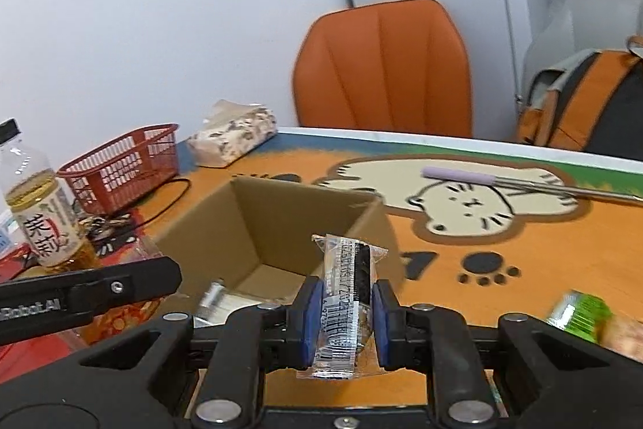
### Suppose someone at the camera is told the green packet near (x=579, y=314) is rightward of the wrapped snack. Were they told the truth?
yes

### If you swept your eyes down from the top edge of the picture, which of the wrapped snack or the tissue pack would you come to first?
the tissue pack

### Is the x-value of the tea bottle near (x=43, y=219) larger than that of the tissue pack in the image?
no

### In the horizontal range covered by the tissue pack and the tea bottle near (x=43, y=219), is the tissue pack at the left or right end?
right

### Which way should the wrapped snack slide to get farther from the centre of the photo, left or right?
left

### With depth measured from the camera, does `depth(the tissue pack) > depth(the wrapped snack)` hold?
yes

